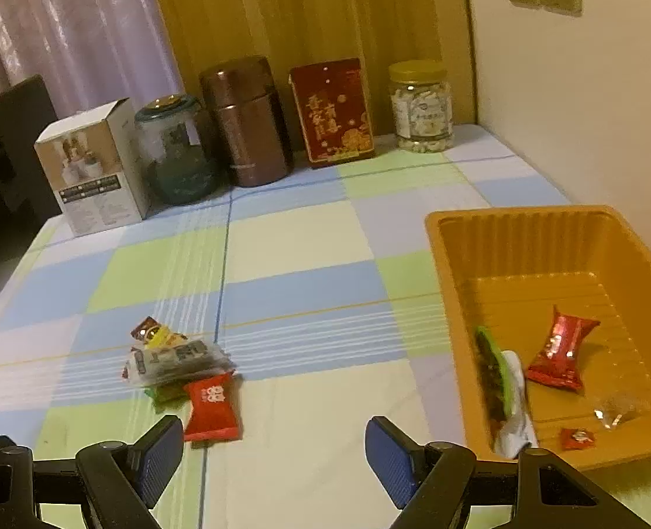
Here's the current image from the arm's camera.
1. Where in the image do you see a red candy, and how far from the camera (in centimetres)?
column 563, row 348, 30.5 centimeters
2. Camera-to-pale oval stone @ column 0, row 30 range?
No pale oval stone in this image.
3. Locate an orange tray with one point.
column 451, row 276
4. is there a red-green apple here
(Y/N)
N.
